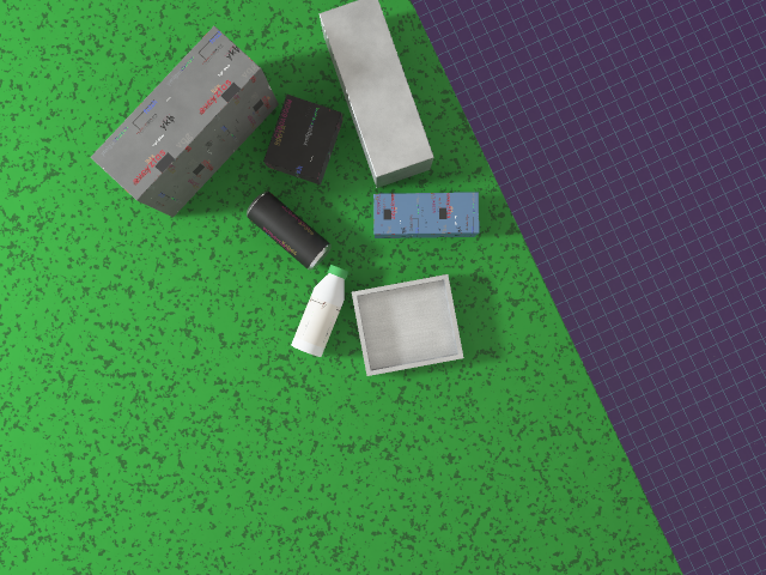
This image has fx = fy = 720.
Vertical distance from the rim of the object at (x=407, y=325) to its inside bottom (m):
0.028
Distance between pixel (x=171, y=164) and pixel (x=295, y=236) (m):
0.211
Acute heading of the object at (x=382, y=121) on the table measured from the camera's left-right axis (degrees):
71
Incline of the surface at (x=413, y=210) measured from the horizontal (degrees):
0
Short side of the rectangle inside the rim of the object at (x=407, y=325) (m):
0.117
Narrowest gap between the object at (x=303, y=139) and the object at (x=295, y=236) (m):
0.039
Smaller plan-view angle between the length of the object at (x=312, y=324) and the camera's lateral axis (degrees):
68
